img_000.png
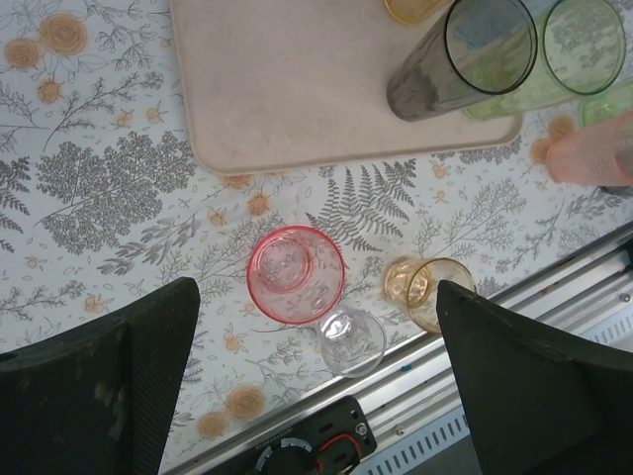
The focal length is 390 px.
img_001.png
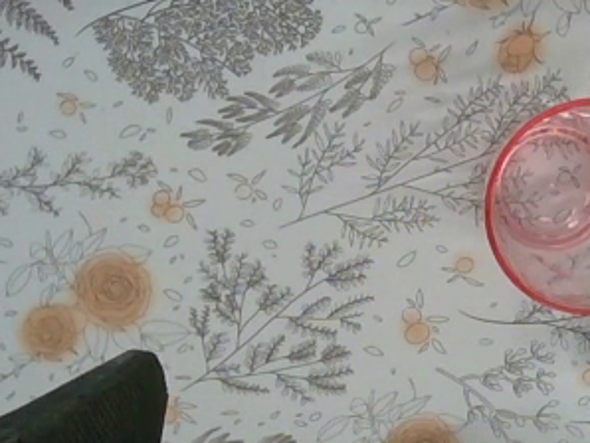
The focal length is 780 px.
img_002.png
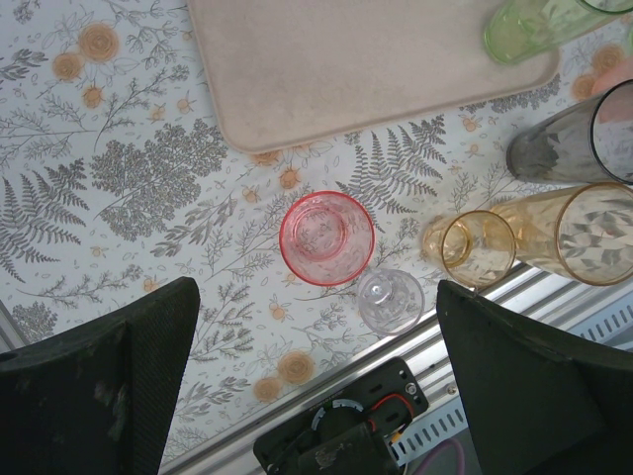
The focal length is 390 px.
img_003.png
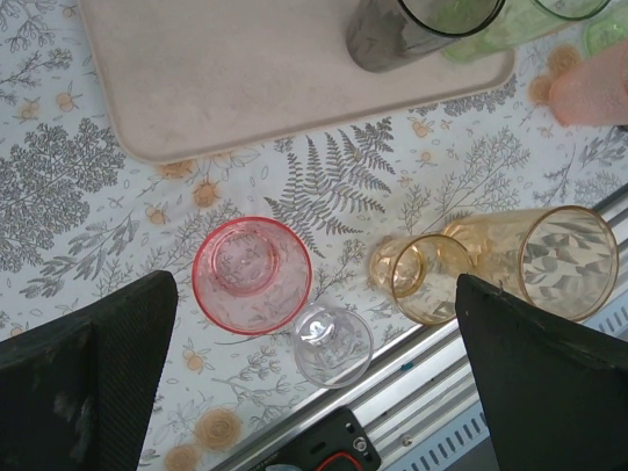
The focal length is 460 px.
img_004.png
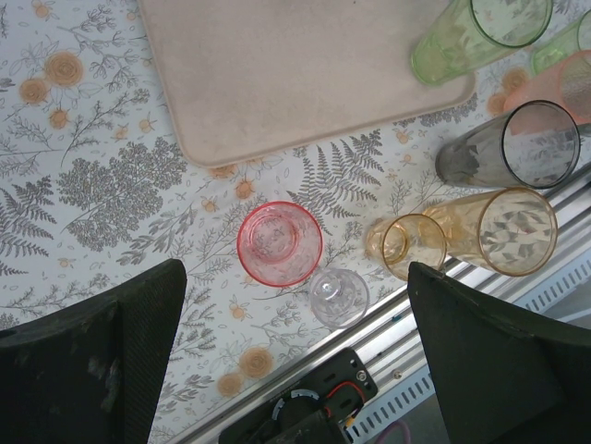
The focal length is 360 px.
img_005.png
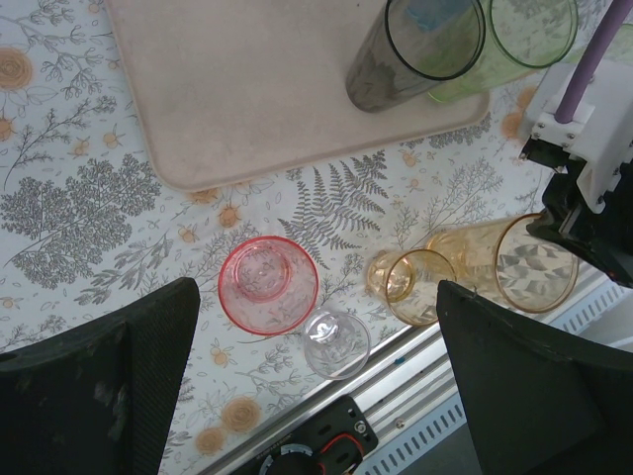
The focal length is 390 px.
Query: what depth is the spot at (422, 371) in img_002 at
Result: As far as I can tell, the spot at (422, 371) in img_002 is 0.450 metres from the camera.
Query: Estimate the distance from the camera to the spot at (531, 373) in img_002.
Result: Looking through the camera, the spot at (531, 373) in img_002 is about 0.083 metres away.
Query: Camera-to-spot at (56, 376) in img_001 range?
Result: Seen from the camera, the spot at (56, 376) in img_001 lies at a depth of 0.422 metres.
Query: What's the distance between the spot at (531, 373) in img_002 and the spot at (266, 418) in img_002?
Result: The segment joining the spot at (531, 373) in img_002 and the spot at (266, 418) in img_002 has a length of 0.411 metres.
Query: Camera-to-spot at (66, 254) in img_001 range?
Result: Measured from the camera, the spot at (66, 254) in img_001 is 0.412 metres away.
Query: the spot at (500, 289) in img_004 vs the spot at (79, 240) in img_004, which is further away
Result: Between the spot at (500, 289) in img_004 and the spot at (79, 240) in img_004, the more distant from the lens is the spot at (500, 289) in img_004.
